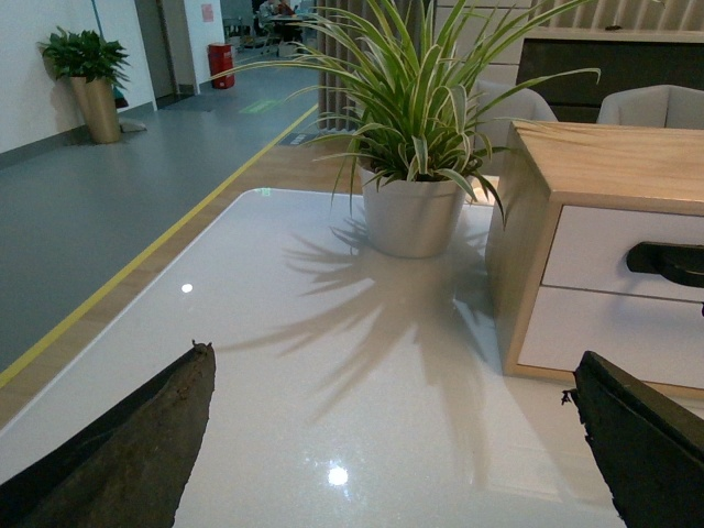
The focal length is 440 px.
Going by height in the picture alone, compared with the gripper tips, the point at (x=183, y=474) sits lower.
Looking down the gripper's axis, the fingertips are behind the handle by 22 cm.
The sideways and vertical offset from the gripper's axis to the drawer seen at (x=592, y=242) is 19 cm right and 9 cm down.
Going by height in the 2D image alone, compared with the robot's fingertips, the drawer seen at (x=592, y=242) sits higher.
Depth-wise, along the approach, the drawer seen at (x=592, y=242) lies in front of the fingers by 25 cm.
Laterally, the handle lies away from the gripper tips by 25 cm right.
